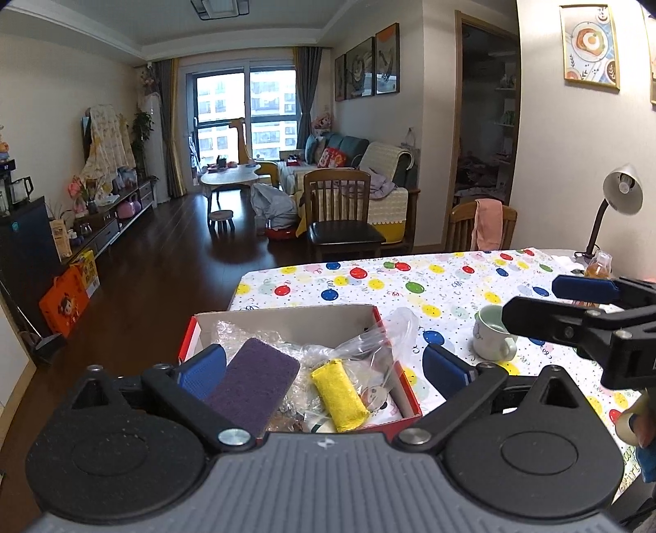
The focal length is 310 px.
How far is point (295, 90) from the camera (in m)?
4.303
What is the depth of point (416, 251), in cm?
248.0
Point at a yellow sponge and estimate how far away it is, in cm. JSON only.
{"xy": [342, 402], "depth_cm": 32.3}
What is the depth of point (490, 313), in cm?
50.3
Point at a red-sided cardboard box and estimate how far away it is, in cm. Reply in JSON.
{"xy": [329, 326], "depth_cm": 46.6}
